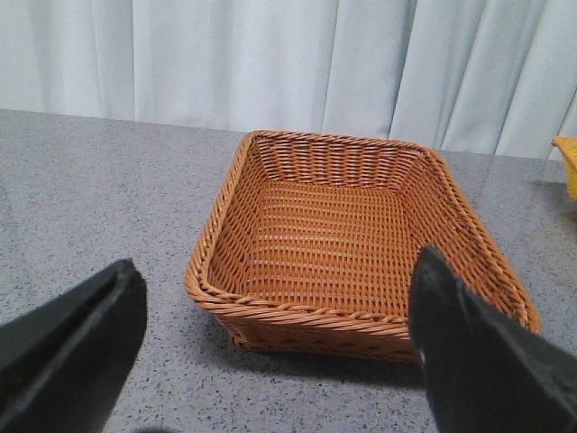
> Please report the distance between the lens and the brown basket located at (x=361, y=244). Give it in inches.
about 17.8in
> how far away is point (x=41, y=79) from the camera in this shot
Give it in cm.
about 72.0cm
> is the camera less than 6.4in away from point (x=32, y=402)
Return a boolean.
true
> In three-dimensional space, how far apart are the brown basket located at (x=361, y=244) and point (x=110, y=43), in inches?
about 19.9in
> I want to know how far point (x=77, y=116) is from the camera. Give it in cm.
about 75.2cm
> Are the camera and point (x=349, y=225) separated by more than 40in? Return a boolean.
false
